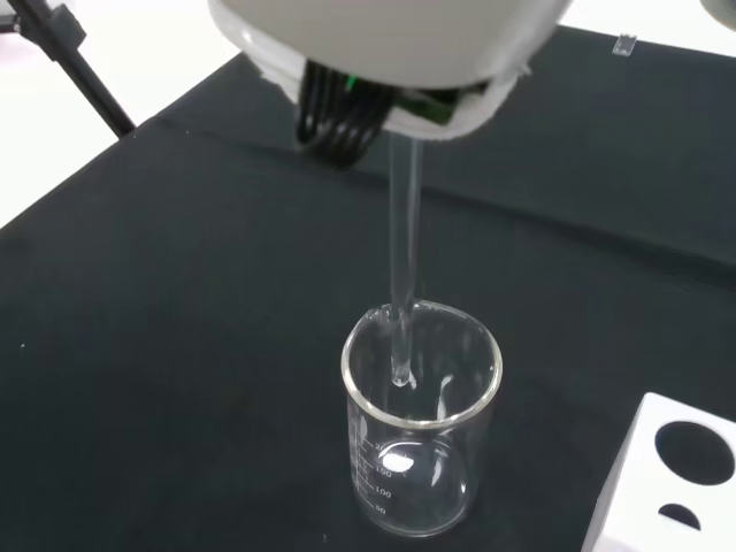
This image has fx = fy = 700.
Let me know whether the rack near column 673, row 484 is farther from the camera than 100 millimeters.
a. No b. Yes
b

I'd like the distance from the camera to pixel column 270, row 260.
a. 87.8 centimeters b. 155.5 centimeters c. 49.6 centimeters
c

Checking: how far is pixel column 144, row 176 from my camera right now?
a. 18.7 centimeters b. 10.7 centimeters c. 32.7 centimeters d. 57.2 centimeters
d

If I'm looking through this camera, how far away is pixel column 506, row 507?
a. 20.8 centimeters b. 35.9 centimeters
b

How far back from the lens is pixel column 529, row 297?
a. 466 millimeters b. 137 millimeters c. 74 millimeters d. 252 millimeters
a

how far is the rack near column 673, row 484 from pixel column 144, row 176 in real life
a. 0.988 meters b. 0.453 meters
b

